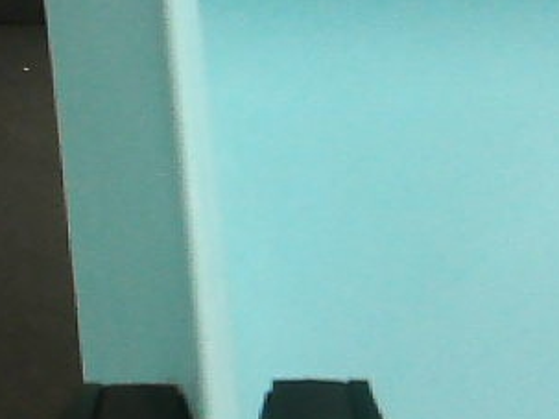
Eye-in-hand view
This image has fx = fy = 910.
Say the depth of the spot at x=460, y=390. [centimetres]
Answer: 21.5
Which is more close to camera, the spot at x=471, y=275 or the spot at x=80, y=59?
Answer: spot at x=80, y=59
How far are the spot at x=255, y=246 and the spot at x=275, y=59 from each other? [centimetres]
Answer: 4.5
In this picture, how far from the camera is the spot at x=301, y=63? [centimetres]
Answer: 21.8
